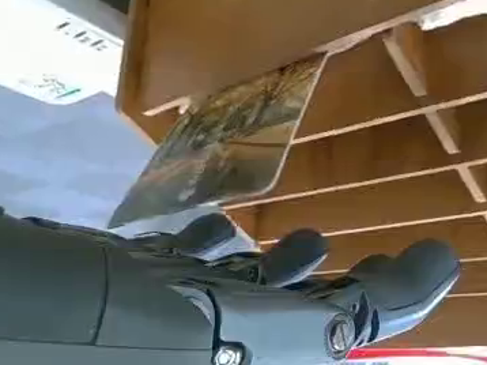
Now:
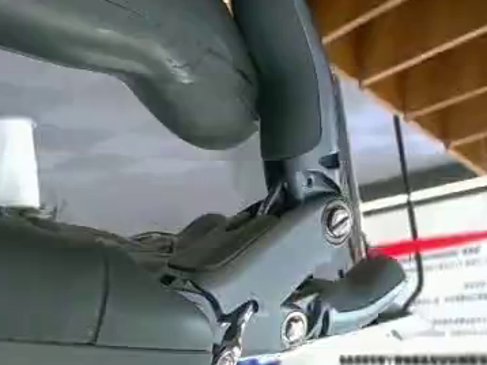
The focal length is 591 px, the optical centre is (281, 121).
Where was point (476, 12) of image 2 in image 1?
[362, 212]
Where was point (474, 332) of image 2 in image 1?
out of view
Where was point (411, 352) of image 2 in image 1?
out of view
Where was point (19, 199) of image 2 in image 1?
out of view
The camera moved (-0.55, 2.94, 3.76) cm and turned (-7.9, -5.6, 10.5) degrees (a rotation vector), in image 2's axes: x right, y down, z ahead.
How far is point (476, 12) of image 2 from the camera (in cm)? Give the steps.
Same point in image 1: (362, 212)
Lens distortion: small
With the camera's turn undone = (362, 212) rotated by (7.9, 5.6, -10.5) degrees = (429, 109)
Shift in y = 109 - 12 = 97 px
Pixels from centre = 109 - 121 = -12 px
Depth = (focal length * move down - pixels from centre * move ahead) / shift = (591 * 2.94 - (-12) * 3.76) / 97 = (1737.54 - (-45.12)) / 97 = 1782.66 / 97 = 18.4 cm
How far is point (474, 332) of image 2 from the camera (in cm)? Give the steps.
Same point in image 1: out of view, so can't triangulate
Depth by eye ≈ 461.9 cm
